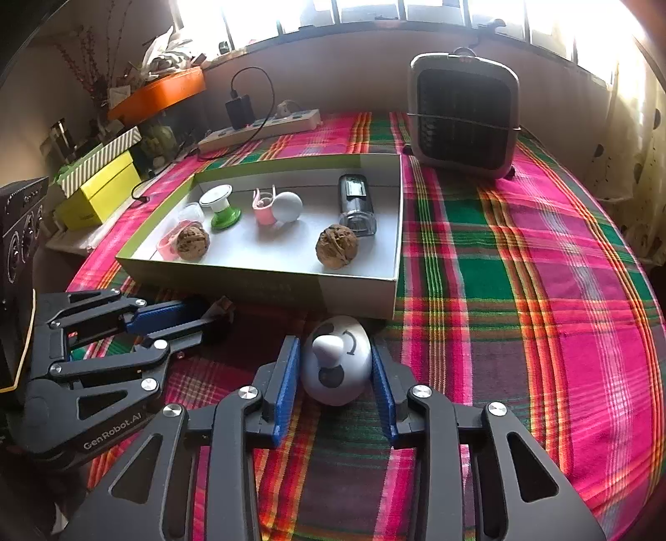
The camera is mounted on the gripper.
> For my lab report, what is the width of the walnut seen at (336, 249)? I need it in millimeters. Format: JSON
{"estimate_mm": 28}
> What is the distance between the walnut seen at (336, 249) and the white ball seen at (287, 205), measured point to point? I need it in millimeters. Format: JSON
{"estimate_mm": 72}
> Can you tell me which is farther away, the white ball seen at (287, 205) or the walnut seen at (336, 249)? Format: JSON
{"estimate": "white ball"}
